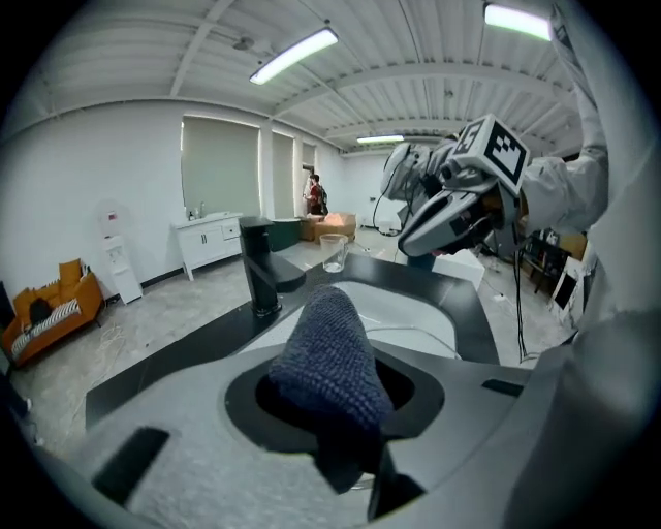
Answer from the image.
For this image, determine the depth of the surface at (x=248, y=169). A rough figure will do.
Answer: Estimated at 256 cm.
